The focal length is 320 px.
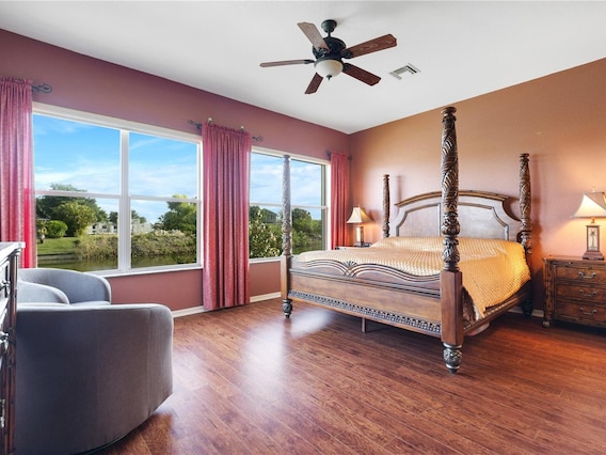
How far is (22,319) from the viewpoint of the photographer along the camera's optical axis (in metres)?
1.43

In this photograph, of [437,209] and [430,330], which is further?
[437,209]

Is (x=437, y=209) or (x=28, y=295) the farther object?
(x=437, y=209)

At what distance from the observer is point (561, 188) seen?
367cm

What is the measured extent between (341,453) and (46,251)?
11.1 ft

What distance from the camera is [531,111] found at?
3878mm

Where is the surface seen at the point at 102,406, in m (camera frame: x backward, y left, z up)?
(-1.59, 0.99, -0.89)

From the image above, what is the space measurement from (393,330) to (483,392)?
1287mm

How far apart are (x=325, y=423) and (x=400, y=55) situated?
133 inches

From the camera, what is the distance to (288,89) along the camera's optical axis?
4.10 metres

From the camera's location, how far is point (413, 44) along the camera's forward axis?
3.07 m

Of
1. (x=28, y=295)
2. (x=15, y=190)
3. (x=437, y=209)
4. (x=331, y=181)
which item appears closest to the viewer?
(x=28, y=295)

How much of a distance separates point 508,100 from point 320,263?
326cm

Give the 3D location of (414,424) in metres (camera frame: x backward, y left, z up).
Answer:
(-1.79, -0.64, -1.12)

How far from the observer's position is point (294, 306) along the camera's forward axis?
14.7ft

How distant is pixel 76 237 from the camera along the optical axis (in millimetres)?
3414

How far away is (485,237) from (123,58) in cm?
481

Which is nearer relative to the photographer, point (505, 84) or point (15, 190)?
point (15, 190)

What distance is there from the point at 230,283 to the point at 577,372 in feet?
11.9

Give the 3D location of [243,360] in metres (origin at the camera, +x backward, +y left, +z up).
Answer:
(-2.66, 0.49, -1.11)

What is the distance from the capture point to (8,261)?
1.31 meters

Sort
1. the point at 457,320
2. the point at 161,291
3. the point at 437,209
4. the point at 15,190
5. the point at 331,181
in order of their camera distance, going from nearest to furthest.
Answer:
the point at 457,320
the point at 15,190
the point at 161,291
the point at 437,209
the point at 331,181

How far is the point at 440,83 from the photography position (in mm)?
3916
